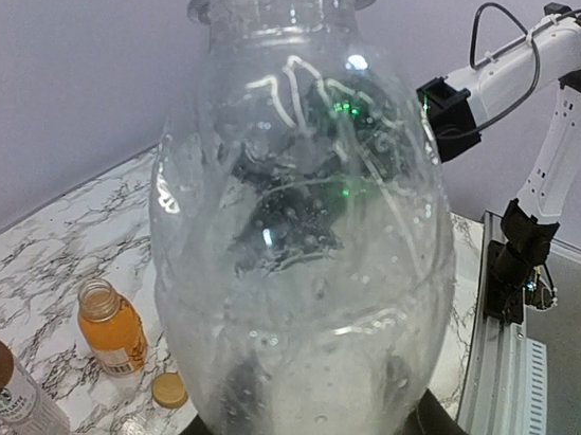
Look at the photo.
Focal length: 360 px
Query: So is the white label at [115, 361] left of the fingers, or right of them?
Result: From what I can see, left.
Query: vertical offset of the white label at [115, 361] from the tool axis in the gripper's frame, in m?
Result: The gripper should go 0.190 meters down.
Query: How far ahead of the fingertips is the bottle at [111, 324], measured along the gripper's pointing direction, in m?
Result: 0.135 meters more.
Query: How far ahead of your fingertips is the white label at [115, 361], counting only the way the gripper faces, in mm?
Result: It's 127 millimeters.
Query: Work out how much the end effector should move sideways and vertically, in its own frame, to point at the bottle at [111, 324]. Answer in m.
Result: It's 0.191 meters to the left and 0.141 meters down in the gripper's frame.
